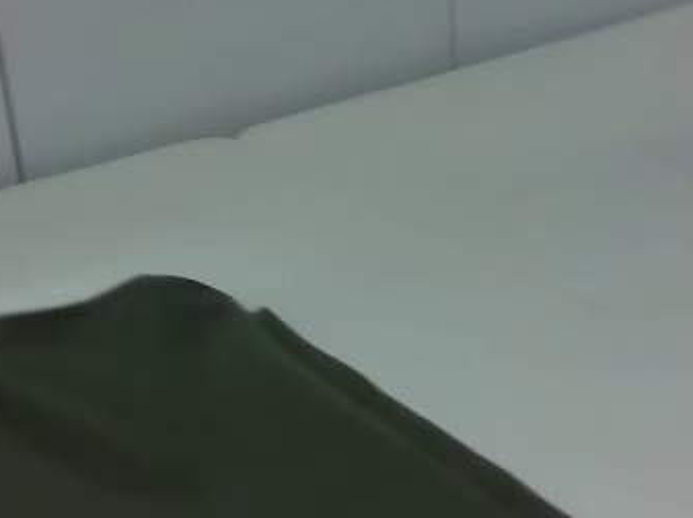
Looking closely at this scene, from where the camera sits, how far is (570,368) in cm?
55.5

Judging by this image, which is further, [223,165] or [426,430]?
[223,165]

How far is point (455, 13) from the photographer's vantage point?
1.035 metres

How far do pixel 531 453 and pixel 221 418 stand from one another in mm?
131

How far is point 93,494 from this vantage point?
49.0 cm

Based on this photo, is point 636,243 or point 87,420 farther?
point 636,243

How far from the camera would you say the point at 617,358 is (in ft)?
1.842

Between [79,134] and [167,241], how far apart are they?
21.0cm

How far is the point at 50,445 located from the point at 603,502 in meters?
0.227

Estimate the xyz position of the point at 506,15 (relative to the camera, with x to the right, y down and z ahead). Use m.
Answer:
(0.135, -0.206, 1.061)

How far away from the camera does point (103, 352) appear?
601 millimetres

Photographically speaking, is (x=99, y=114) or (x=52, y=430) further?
(x=99, y=114)

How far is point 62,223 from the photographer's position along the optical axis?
79.5cm

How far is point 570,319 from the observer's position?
1.967ft

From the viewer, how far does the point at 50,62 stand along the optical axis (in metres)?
0.886

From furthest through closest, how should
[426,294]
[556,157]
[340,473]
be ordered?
1. [556,157]
2. [426,294]
3. [340,473]

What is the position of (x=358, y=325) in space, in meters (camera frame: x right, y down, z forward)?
(0.006, 0.033, 0.613)

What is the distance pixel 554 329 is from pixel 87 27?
0.458 m

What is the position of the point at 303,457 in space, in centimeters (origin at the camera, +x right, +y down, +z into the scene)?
(-1.7, 8.0, 50.3)

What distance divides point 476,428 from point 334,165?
36.4 centimetres

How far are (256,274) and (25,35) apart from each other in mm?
305

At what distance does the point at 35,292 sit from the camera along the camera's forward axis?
27.16 inches

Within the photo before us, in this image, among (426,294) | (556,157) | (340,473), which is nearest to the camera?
(340,473)
